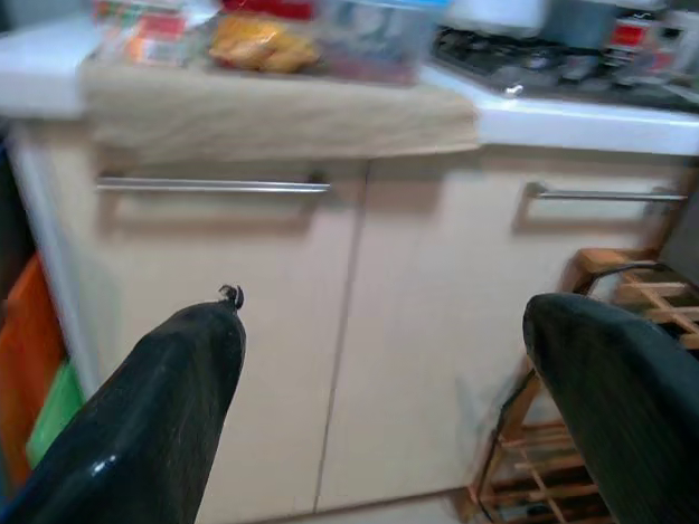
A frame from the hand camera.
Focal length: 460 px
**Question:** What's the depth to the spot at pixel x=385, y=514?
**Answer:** 87.4 cm.

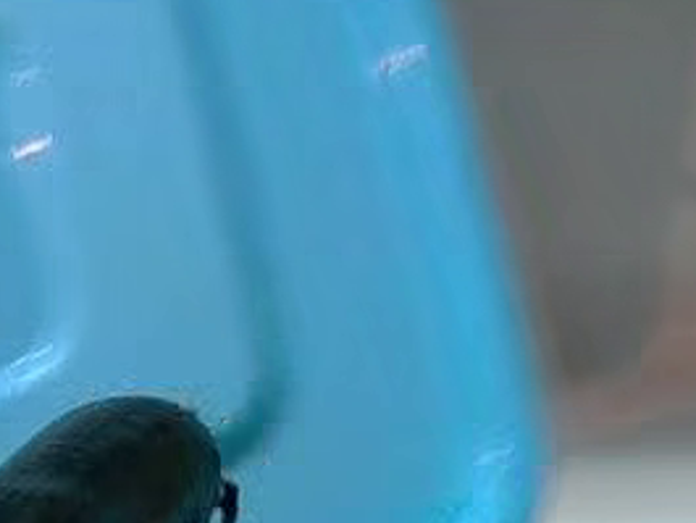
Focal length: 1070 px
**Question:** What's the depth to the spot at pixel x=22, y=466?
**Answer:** 8.2 cm.

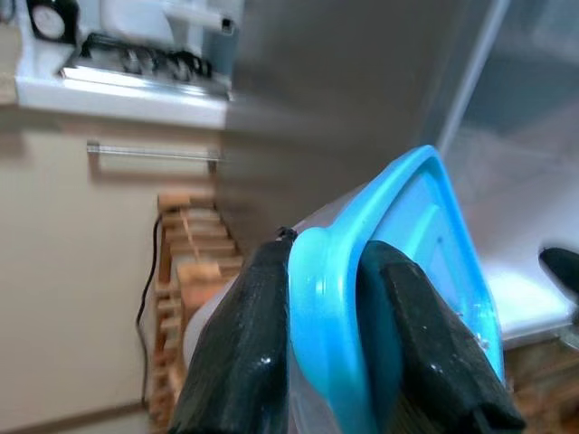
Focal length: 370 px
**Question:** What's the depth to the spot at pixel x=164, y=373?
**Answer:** 75.0 cm.

